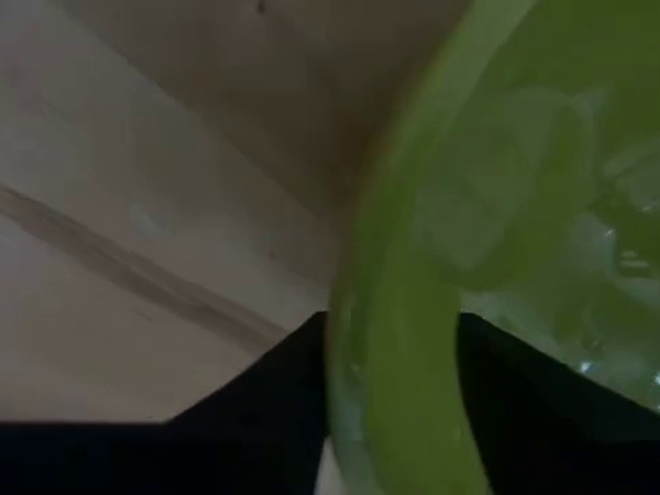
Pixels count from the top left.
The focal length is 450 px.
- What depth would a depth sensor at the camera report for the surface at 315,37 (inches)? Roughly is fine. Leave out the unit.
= 5
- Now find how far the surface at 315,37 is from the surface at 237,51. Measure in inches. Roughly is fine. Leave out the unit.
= 1
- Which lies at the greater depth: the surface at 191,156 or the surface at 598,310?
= surface at 598,310
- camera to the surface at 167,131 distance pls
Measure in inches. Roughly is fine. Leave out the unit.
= 5
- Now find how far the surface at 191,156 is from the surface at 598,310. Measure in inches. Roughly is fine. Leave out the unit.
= 6
